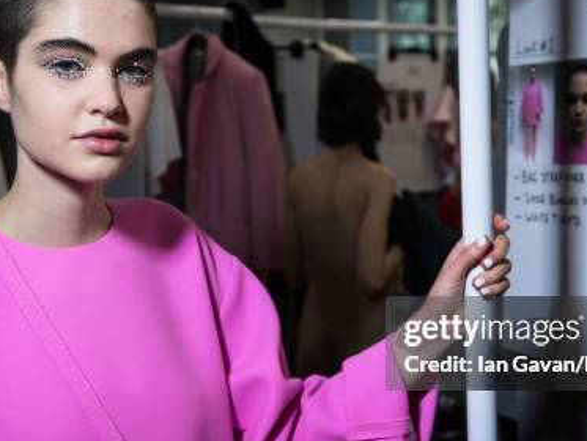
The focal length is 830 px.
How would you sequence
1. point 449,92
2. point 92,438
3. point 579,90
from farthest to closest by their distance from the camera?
point 449,92, point 579,90, point 92,438

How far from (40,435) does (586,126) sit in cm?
92

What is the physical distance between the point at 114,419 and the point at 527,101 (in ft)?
2.93

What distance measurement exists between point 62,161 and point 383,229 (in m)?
1.53

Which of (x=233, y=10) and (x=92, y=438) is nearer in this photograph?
(x=92, y=438)

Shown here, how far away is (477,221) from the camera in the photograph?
86 cm

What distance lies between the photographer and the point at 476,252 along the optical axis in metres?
0.85

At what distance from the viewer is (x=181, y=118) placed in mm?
2456

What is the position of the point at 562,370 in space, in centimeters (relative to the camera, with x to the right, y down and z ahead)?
(45, 25, 139)

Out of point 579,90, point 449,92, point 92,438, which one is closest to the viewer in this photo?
point 92,438

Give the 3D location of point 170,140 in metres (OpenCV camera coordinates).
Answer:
(-0.34, -0.22, 2.28)

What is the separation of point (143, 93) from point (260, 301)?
0.30 metres

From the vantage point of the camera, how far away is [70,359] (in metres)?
0.85

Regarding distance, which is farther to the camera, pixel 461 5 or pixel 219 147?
pixel 219 147

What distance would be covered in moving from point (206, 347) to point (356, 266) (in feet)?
4.60

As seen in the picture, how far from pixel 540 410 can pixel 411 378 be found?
663 millimetres

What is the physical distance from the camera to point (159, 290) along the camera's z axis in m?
0.95

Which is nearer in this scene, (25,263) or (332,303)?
(25,263)

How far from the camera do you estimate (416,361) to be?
0.88 meters

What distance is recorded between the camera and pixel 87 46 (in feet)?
2.66

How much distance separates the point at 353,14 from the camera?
211 inches

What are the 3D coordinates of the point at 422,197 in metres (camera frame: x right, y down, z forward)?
(0.58, -0.10, 3.75)

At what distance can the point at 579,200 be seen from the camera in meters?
1.30
